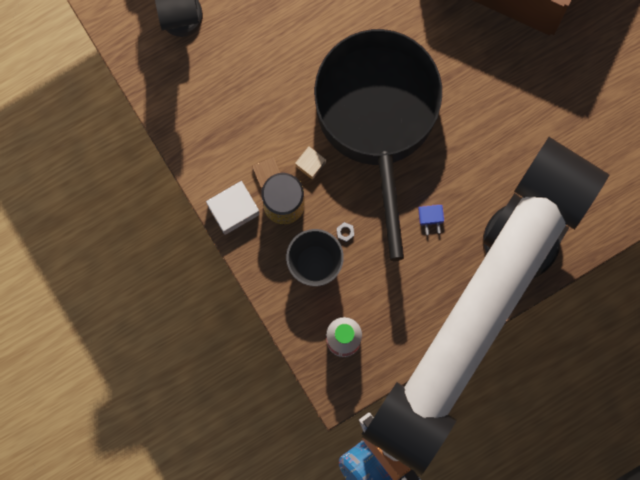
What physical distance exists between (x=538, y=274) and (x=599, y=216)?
18.8 cm

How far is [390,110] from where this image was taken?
363.8cm

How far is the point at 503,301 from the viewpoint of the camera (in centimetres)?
315.8

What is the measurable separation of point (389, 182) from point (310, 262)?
0.668 ft

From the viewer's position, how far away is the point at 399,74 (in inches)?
143.49

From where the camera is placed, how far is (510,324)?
420.3cm

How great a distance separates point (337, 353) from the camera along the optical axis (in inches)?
139.59

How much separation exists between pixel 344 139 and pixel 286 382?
70.8cm

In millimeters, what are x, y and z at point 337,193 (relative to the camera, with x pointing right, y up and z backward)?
(28, 74, -3626)

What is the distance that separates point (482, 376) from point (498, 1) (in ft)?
2.847

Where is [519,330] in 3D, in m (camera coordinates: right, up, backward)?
(0.369, -0.167, -4.201)

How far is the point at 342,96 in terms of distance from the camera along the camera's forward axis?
143.32 inches

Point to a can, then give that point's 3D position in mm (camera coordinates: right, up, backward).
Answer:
(283, 198), at (-56, 64, -3502)

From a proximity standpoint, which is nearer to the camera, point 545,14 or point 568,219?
point 568,219

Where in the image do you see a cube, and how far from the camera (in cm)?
(310, 162), 359.7 cm

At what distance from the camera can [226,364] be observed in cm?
419.5

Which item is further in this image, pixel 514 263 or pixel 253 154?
pixel 253 154

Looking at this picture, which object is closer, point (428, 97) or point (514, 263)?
point (514, 263)

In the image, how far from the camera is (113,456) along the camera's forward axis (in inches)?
164.35
